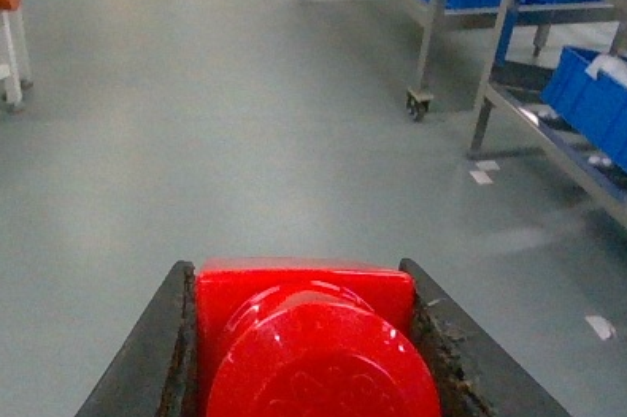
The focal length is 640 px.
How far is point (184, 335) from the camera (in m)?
0.083
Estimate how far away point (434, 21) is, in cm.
209.5
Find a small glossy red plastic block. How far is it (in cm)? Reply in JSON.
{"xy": [318, 416], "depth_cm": 7.1}
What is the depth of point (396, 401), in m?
0.069
